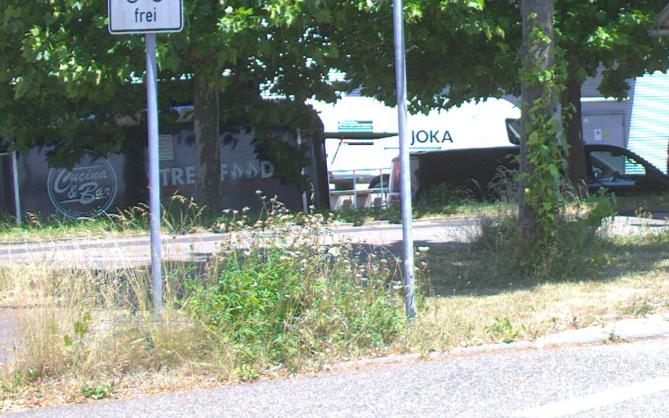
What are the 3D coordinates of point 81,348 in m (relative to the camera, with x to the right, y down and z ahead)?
(-1.43, 0.78, 12.60)

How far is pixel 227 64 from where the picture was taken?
26.1 meters

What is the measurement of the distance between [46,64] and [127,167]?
4.29m

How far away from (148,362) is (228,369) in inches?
18.2

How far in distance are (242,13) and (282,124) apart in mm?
5400

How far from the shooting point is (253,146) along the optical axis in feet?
102

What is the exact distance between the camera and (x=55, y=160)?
3029 cm

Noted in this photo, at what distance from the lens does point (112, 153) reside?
3041cm

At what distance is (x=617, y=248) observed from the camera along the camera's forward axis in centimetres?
1997

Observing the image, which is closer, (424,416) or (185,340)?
(424,416)

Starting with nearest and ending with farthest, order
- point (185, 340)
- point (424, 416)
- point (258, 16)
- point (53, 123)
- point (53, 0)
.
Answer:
point (424, 416)
point (185, 340)
point (258, 16)
point (53, 0)
point (53, 123)

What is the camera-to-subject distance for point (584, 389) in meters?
11.4

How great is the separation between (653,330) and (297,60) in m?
15.8

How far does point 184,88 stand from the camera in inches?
1116

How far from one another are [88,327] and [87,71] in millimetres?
12370

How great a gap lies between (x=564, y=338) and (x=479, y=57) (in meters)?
16.5

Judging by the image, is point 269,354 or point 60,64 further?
point 60,64

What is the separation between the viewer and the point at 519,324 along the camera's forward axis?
1313 cm

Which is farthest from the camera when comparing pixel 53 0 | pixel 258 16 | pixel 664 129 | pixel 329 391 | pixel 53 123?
pixel 664 129

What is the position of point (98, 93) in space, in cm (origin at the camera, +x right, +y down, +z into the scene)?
(-276, -134, 2599)

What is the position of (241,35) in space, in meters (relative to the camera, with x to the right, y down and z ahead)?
(-1.03, -1.93, 24.68)

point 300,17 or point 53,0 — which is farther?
point 53,0

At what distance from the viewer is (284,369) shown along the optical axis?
1241 cm
